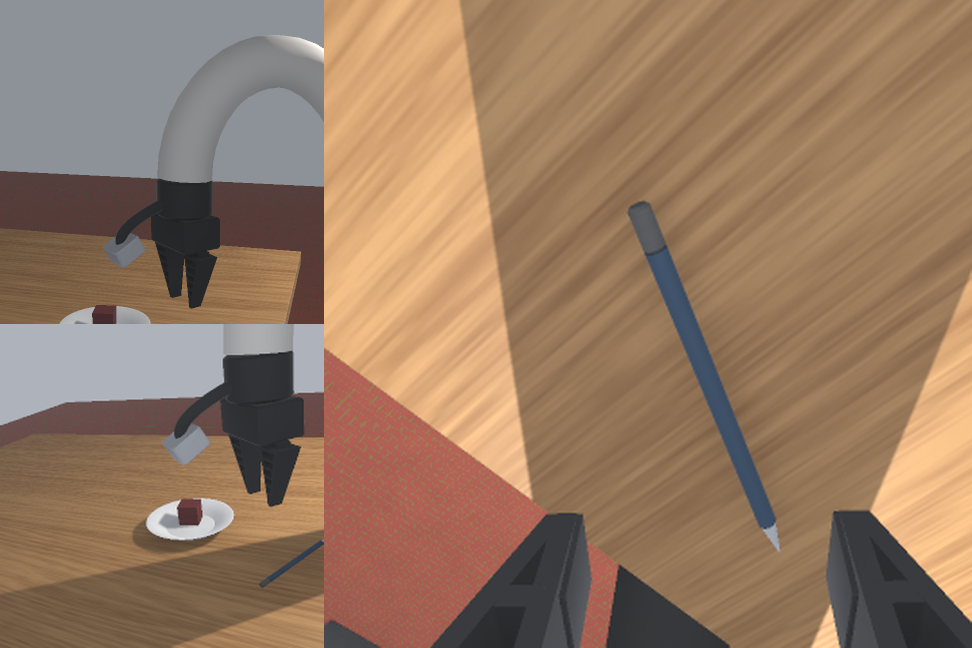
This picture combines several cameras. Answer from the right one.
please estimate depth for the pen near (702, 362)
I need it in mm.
210
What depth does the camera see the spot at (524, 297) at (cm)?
21.3
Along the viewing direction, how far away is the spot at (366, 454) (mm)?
1209
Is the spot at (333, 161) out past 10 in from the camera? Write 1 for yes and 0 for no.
0
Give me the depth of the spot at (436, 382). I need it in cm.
23.1
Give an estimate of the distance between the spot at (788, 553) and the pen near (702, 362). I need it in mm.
99
